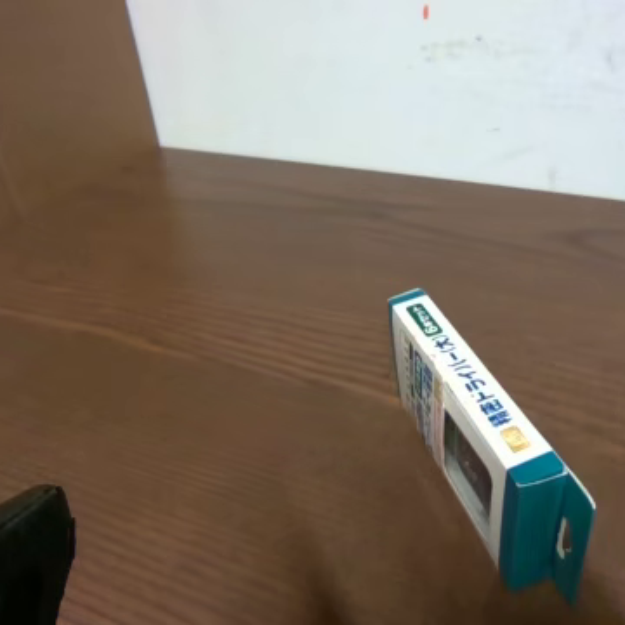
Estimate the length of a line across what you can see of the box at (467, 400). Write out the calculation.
Real size ≈ 15.7 cm
Opposite edges: (406, 293), (575, 589)
Size in pixels = sqrt((575 - 406)^2 + (589 - 293)^2) = 341 px
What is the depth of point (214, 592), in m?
0.251
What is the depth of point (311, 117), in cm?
64.1
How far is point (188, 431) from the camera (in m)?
0.329
